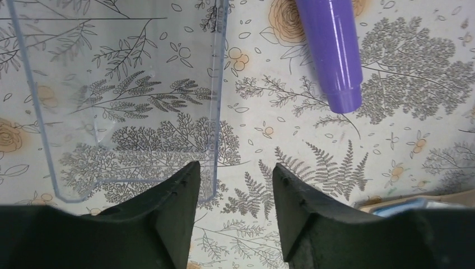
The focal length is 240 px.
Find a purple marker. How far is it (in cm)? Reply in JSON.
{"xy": [330, 51], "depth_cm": 16.5}
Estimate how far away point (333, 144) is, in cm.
22.9
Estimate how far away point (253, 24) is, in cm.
17.3
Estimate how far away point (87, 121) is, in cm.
18.6
